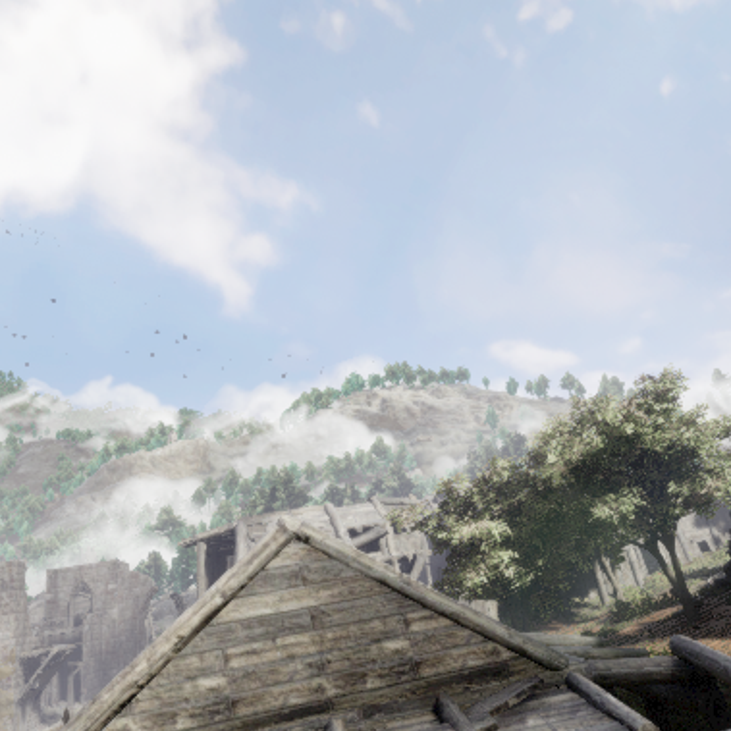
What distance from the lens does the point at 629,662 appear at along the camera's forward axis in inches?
427

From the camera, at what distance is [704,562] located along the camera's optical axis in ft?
107

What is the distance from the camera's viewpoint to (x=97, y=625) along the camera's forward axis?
5512 centimetres

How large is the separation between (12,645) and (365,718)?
32.5 meters

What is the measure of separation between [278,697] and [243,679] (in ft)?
2.04

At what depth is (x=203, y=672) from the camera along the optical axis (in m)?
10.0

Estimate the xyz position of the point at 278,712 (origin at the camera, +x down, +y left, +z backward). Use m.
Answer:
(5.57, 1.36, -9.95)

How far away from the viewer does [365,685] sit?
10187 mm

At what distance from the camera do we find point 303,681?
10.1 meters

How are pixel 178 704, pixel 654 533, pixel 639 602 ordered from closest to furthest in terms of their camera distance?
pixel 178 704 → pixel 654 533 → pixel 639 602

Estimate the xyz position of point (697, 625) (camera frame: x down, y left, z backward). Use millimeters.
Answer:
(8463, -10686, -19614)

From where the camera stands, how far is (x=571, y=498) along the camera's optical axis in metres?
29.3

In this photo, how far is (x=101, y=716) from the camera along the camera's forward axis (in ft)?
31.4

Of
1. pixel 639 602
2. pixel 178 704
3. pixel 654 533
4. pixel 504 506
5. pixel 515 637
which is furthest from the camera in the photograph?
pixel 639 602

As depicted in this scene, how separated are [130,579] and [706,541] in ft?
160

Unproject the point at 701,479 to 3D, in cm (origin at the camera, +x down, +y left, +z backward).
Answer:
(374, -1076, -1945)

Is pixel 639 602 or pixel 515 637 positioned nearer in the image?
pixel 515 637

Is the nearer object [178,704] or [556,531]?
[178,704]

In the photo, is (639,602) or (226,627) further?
(639,602)

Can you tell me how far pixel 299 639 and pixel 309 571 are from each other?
1.06 m

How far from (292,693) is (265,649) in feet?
2.64

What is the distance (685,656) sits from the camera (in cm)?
1073

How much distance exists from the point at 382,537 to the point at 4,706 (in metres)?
22.0
